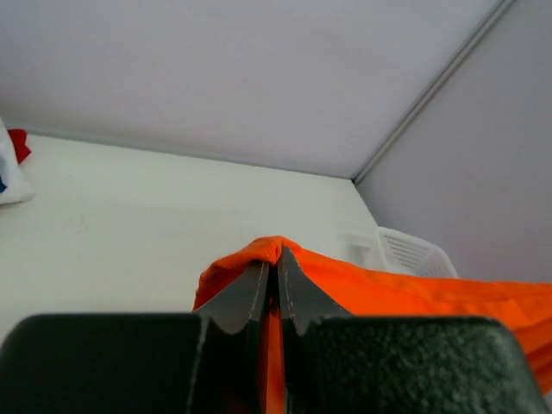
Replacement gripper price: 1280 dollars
Q: How far away from the viewer does the spot at pixel (394, 179) sit? Answer in millimetres. Roughly is fine.
A: Approximately 1140 millimeters
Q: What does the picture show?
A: A black two-fingered gripper holds a piece of orange cloth over a white table, with grey panels and a white basket behind it.
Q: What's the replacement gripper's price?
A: The replacement gripper costs 1280 dollars.
Q: Quick one: the spot at pixel (12, 321) or the spot at pixel (304, 314), which is farther out from the camera?
A: The spot at pixel (12, 321)
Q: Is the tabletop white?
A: Yes, it is white.
Q: What's the distance to the spot at pixel (40, 138) from the camera position? Answer in millimetres. Roughly is fine.
A: Approximately 711 millimeters
Q: From where this photo was taken, how far away is the cloth near (414, 289)? Answer in millimetres. Roughly is fine.
A: Approximately 246 millimeters
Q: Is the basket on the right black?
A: No, the basket is white.
